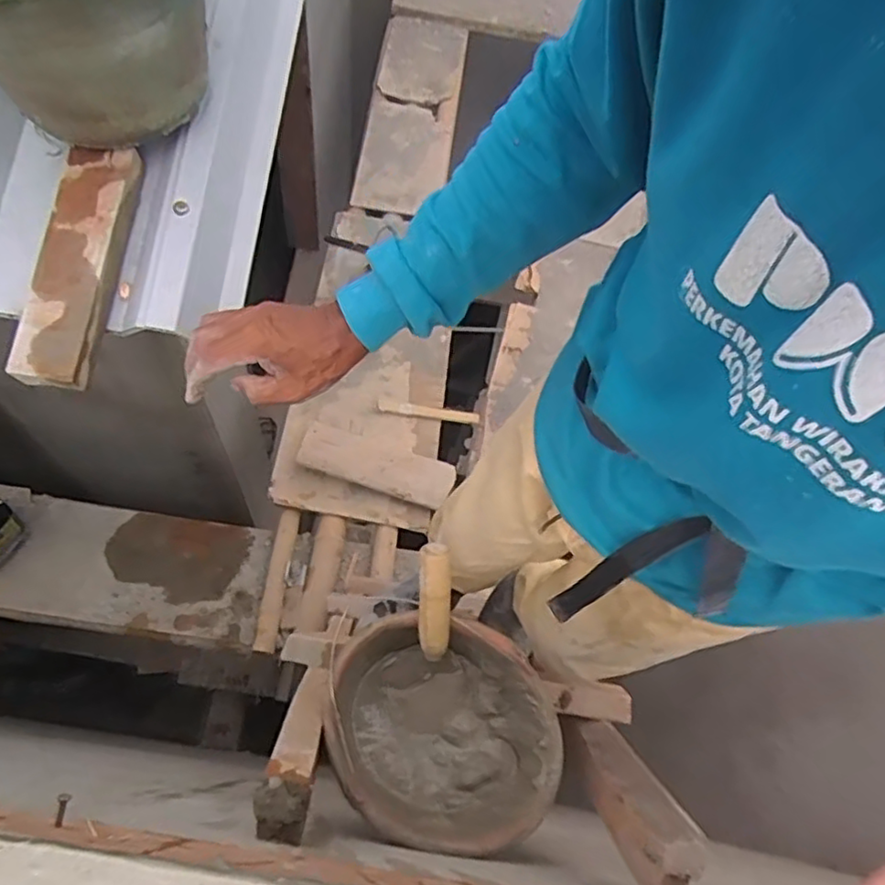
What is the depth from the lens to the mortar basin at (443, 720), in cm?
74.0
